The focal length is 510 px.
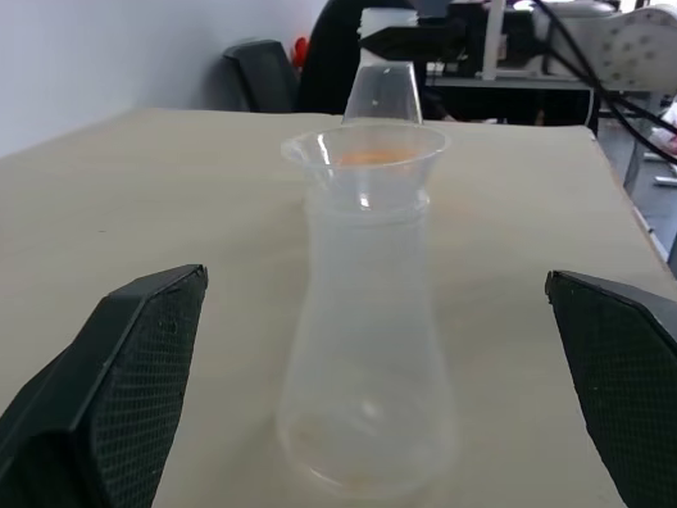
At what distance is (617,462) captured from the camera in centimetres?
7.6

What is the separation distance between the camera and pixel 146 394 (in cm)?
7.1

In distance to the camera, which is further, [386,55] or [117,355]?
[386,55]

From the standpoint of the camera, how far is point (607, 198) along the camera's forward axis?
1.696ft

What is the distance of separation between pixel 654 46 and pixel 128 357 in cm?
40.7

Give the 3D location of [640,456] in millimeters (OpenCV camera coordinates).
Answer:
(43, 29, 70)

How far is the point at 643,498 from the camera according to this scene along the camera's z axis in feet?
0.230

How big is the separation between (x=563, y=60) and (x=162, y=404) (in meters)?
0.386

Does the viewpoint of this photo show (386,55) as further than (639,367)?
Yes

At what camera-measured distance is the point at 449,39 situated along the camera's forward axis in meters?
0.385

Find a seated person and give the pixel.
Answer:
(355, 35)

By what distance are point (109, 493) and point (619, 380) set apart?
7.3cm

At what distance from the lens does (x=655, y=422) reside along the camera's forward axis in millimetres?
68

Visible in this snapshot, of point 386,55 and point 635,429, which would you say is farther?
point 386,55

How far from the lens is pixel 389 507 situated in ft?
0.706

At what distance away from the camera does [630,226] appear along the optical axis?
18.05 inches

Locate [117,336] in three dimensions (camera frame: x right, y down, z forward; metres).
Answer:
(-0.029, 0.011, 0.066)

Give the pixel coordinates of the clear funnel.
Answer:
(366, 148)

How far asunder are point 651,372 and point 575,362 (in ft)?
0.073
